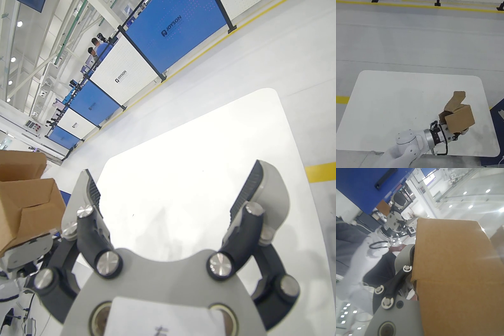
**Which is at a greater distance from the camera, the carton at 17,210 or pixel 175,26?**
pixel 175,26

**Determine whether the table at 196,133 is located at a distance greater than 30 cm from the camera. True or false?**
true

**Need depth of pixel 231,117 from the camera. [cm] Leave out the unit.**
49.9

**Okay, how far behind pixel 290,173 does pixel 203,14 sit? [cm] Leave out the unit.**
188.0

